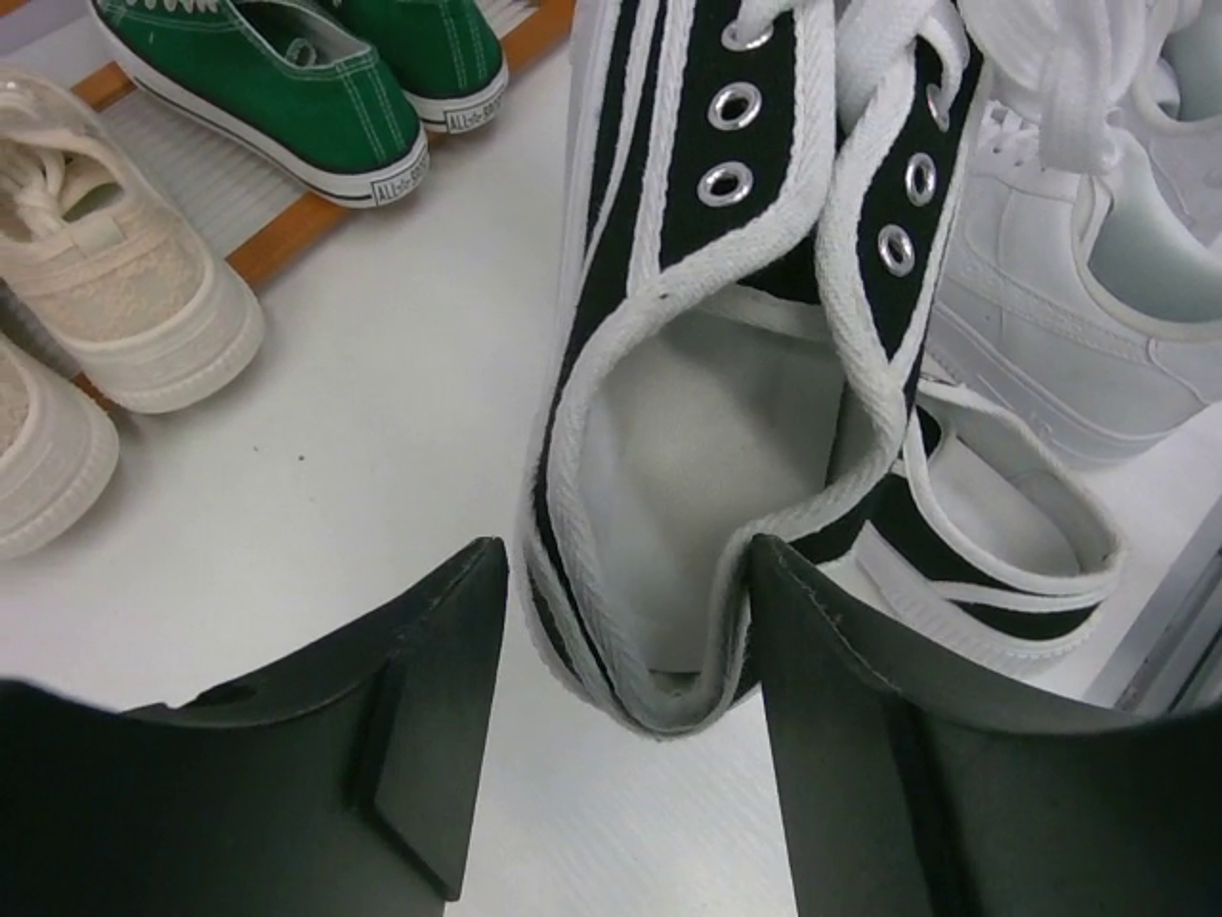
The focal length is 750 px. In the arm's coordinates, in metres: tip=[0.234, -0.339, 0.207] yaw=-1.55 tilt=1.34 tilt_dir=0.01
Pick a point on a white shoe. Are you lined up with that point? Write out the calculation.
White shoe: at (125, 285)
Going straight down, the gripper lands at: (625, 555)
Error right in the picture ≈ -0.200 m
Error up in the picture ≈ 0.144 m
Picture right, in the arm's axes = (cos(yaw), sin(yaw)) = (cos(-1.55), sin(-1.55)) = (0.021, -1.000)
Picture up, in the arm's axes = (-sin(yaw), cos(yaw)) = (1.000, 0.021)
Move = error right · picture right + error up · picture up = -0.200 · (0.021, -1.000) + 0.144 · (1.000, 0.021) = (0.140, 0.203) m
Target = tip + move = (0.234, -0.339) + (0.140, 0.203) = (0.374, -0.136) m
Distance to move = √(0.140² + 0.203²) = 0.247 m
Lined up (within 0.02 m)? 0.247 ≥ 0.02, so no
